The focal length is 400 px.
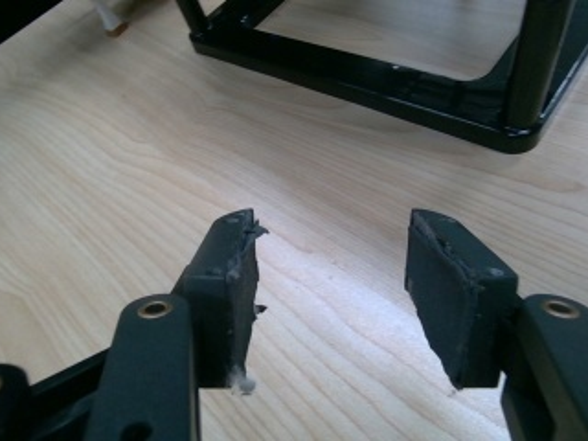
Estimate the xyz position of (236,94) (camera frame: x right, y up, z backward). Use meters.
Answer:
(-0.041, 0.089, -0.284)

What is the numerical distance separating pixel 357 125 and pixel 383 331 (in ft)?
0.406

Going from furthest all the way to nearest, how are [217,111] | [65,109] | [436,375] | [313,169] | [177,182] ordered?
1. [65,109]
2. [217,111]
3. [177,182]
4. [313,169]
5. [436,375]

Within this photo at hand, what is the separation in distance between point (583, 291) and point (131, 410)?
0.562 ft

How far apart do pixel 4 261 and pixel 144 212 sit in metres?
0.098

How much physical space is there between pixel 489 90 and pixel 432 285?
16.2 centimetres

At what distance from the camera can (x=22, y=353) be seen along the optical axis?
212mm

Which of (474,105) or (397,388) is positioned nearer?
(397,388)

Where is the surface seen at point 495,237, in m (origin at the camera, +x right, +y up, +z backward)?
(0.090, -0.008, -0.177)

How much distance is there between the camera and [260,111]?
0.267m

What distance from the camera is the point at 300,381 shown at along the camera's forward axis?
0.547ft

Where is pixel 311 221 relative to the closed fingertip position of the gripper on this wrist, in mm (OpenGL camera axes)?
(-1, 6, -97)

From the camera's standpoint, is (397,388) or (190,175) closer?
(397,388)

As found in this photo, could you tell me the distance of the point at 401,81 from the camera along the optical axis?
0.755 ft

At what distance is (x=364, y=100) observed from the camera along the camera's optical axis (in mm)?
240

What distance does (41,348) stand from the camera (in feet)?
0.693

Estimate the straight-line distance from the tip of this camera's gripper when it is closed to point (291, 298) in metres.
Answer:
0.082

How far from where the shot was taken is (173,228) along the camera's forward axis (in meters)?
0.231

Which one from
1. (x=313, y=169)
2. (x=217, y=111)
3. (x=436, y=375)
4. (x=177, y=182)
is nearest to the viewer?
(x=436, y=375)

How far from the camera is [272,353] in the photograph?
0.578ft

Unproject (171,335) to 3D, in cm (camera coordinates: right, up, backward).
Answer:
(-1.9, -1.8, -6.3)

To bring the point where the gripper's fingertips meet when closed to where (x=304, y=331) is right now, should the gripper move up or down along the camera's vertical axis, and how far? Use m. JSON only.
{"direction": "down", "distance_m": 0.043}

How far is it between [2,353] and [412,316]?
8.46 inches

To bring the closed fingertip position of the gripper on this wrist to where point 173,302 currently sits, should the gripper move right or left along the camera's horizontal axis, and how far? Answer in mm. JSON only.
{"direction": "left", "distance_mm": 32}

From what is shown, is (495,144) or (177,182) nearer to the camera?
(495,144)

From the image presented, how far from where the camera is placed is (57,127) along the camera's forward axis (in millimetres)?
323

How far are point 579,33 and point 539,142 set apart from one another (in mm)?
72
